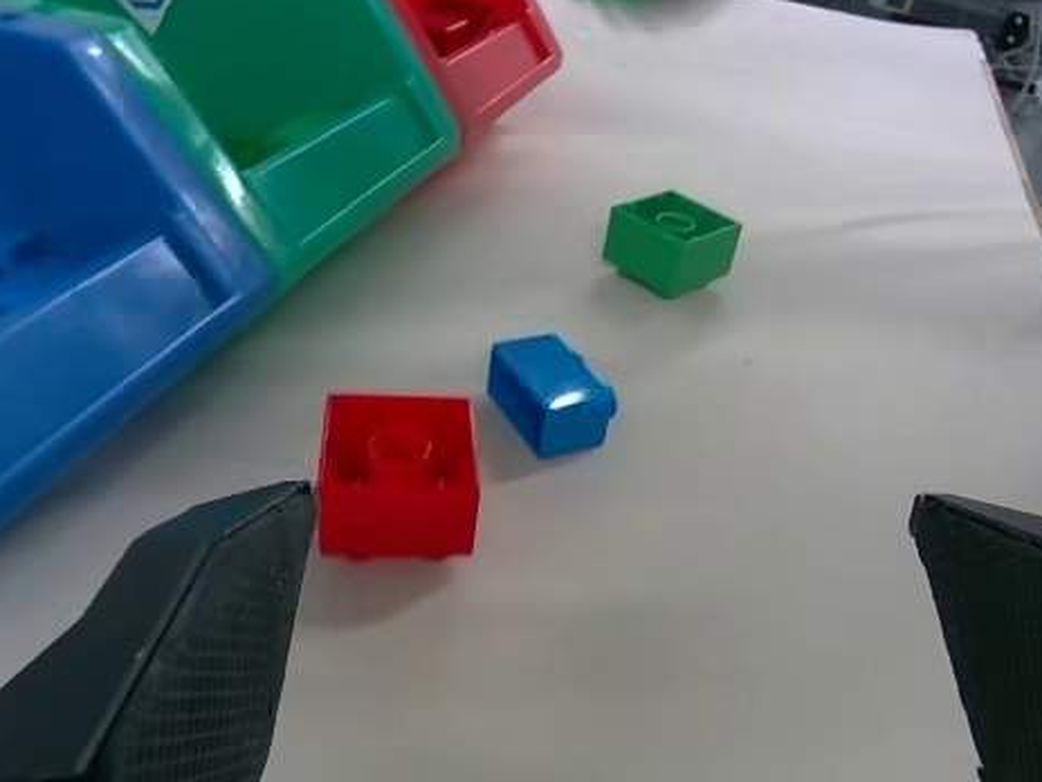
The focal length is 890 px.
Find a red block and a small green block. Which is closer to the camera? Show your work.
Red block: pixel (398, 482), depth ≈ 17.2 cm
Small green block: pixel (668, 243), depth ≈ 28.1 cm
Compare the depths: 17.2 < 28.1
Closer to the camera: red block
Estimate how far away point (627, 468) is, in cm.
21.9
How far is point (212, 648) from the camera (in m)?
0.072
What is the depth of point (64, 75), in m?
0.185
